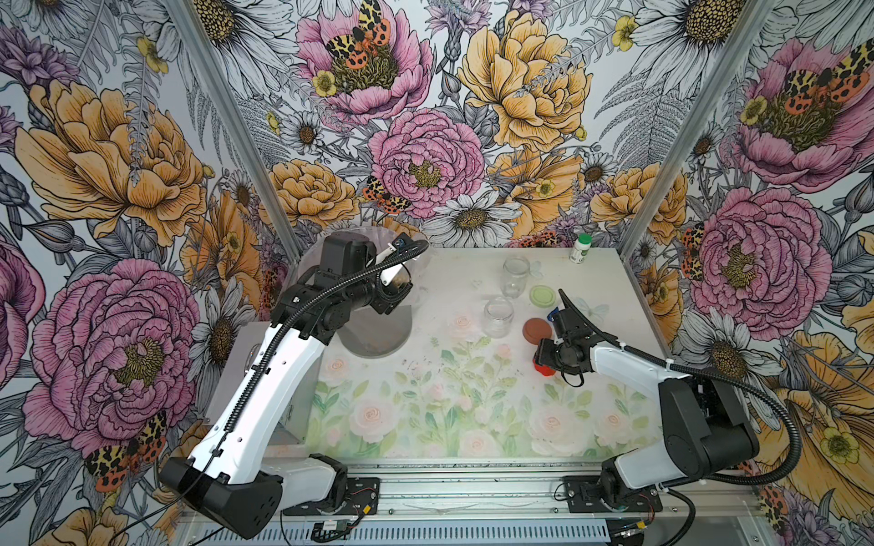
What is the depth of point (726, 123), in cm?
83.3
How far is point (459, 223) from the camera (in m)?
1.182
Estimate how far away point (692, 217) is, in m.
0.943
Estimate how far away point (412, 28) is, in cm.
77.1
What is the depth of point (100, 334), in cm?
56.3
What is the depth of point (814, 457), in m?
0.636
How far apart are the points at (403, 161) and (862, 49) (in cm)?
92.0
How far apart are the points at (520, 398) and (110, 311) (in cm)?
85.9
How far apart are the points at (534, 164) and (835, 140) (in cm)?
60.3
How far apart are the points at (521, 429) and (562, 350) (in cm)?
23.2
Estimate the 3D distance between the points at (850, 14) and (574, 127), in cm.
48.8
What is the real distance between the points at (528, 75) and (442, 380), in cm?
80.5
